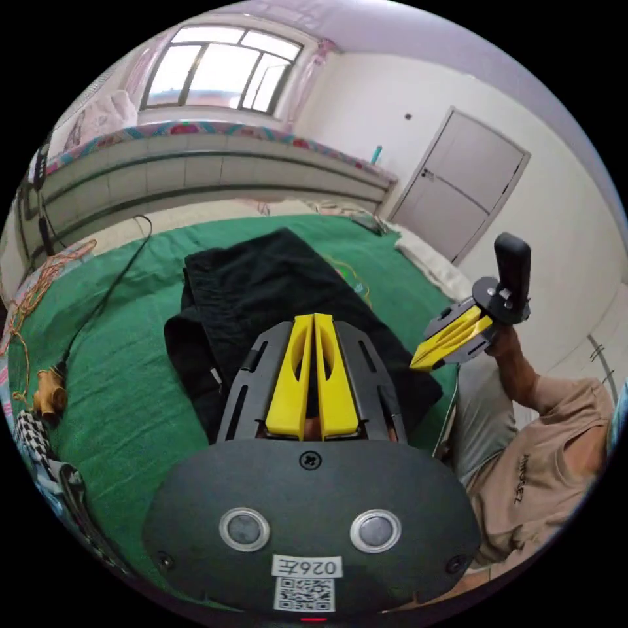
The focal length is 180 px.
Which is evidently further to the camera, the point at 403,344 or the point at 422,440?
the point at 403,344

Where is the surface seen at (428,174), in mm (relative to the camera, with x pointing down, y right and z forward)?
(-2026, 1536, 1807)

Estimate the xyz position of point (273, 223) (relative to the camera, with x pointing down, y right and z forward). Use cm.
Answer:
(-34.1, -16.0, 59.1)

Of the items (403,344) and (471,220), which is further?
(471,220)

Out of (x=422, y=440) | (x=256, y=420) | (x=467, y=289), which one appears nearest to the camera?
(x=256, y=420)

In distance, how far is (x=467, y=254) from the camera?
1.928m

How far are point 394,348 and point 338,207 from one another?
41.26 inches

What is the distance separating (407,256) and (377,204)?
2.215 metres

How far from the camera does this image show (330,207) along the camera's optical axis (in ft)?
3.292

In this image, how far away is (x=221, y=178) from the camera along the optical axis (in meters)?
0.940

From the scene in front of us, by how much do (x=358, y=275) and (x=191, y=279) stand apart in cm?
46.3

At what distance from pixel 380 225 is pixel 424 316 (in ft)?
2.455

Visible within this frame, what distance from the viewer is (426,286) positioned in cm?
73.4

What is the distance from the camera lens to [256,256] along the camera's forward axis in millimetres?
378

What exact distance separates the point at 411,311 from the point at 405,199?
2610mm

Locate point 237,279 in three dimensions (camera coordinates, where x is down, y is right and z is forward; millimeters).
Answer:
(-77, -155, 331)

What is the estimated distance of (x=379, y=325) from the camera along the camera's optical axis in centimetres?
37.7

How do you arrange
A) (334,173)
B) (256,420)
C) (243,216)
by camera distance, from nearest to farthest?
(256,420) < (243,216) < (334,173)

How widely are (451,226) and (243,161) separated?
2561 mm

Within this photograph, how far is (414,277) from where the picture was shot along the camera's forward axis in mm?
752

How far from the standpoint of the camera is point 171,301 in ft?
0.989

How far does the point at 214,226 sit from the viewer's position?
0.472 meters

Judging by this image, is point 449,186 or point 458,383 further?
point 449,186
